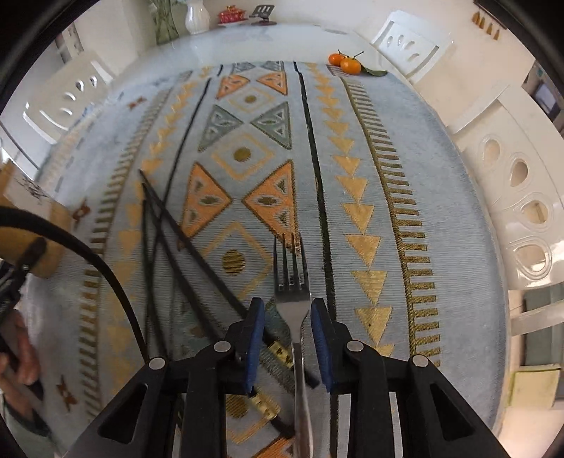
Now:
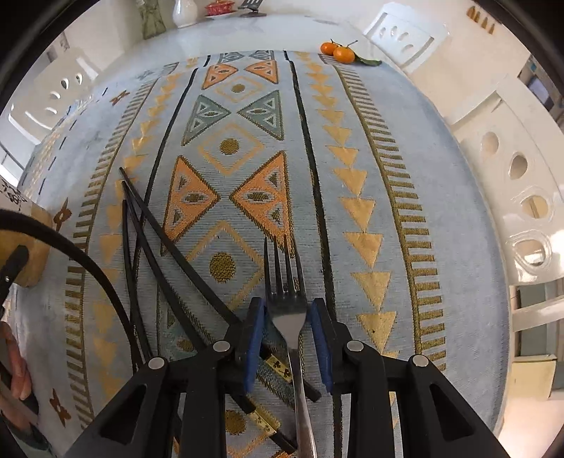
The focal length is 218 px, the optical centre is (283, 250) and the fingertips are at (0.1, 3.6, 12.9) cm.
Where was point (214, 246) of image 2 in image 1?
[226, 244]
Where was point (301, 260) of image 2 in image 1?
[306, 258]
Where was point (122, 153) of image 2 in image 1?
[141, 157]
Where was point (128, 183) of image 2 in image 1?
[147, 184]
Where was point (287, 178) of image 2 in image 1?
[294, 184]
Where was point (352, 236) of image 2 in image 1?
[352, 238]
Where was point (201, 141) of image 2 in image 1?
[216, 149]
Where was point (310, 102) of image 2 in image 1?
[317, 114]
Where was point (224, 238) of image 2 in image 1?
[236, 237]
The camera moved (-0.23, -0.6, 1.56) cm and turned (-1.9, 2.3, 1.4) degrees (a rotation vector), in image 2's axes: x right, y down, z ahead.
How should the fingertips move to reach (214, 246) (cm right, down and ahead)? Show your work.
Match in image 1: (226, 244)
Lens distortion: small
Corrected for the turn = (226, 244) rotated by (1.9, -2.3, -1.4) degrees = (216, 238)
Shift in y = 238 − 246 = -8 px, too small to triangulate
Depth ≈ 13.6 cm
Right of the camera ≈ -4.5 cm
Down from the camera ≈ -0.2 cm
From the fingertips = (right, down, depth) − fingertips = (-4.5, -0.2, 13.6) − (0.1, 3.6, 12.9) = (-4.6, -3.8, 0.7) cm
Would the fingertips close on that exact spot? no
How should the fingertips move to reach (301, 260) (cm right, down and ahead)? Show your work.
Match in image 1: (306, 258)
Lens distortion: small
Corrected for the turn = (306, 258) rotated by (1.9, -2.3, -1.4) degrees = (297, 250)
Shift in y = 250 − 260 = -10 px
Pixels from centre = 250 − 250 = 0 px
Depth = (focal length × move down − pixels from centre × move ahead) ÷ shift = (218 × (-0.6) − 0 × 1.56) ÷ (-10) = (-130.8 − 0) ÷ (-10) = -130.8 ÷ (-10) = 13.1 cm
Right of the camera = (x − centre x) × depth ÷ focal length = (301 − 283) × 13.1 ÷ 218 = 1.1 cm
Down from the camera = (y − centre y) × depth ÷ focal length = (260 − 250) × 13.1 ÷ 218 = 0.6 cm
From the fingertips = (right, down, depth) − fingertips = (1.1, 0.6, 13.1) − (0.1, 3.6, 12.9) = (1.0, -3.0, 0.2) cm
Would the fingertips close on that exact spot? no
